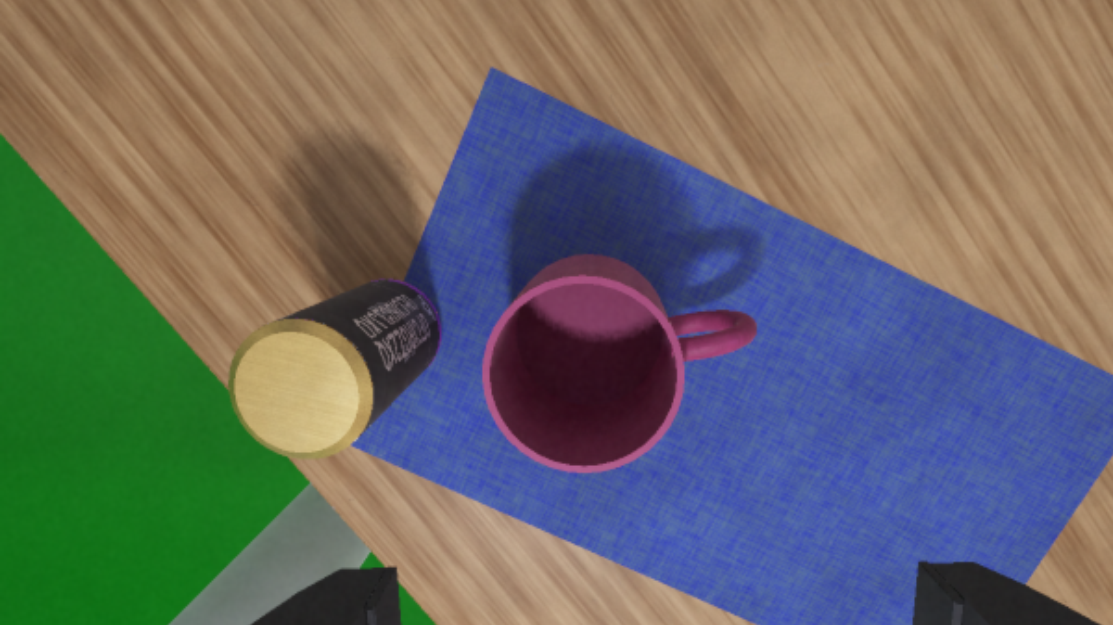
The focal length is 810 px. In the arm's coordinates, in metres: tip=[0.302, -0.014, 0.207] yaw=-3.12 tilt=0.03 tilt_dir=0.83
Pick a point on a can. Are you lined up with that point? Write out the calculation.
Can: at (332, 368)
Going straight down, the gripper lands at: (625, 321)
Error right in the picture ≈ -0.107 m
Error up in the picture ≈ 0.006 m (measured parallel to the ground, though from here the point appears below the landing spot)
Picture right, in the arm's axes = (cos(yaw), sin(yaw)) = (cos(-3.12), sin(-3.12)) = (-1.000, -0.022)
Picture up, in the arm's axes = (-sin(yaw), cos(yaw)) = (0.022, -1.000)
Move = error right × picture right + error up × picture up = -0.107 × (-1.000, -0.022) + 0.006 × (0.022, -1.000) = (0.107, -0.004) m
Target = tip + move = (0.302, -0.014) + (0.107, -0.004) = (0.409, -0.018) m
Length of the move = √(0.107² + (-0.004)²) = 0.107 m
Lined up (within 0.02 m)? 0.107 ≥ 0.02, so no
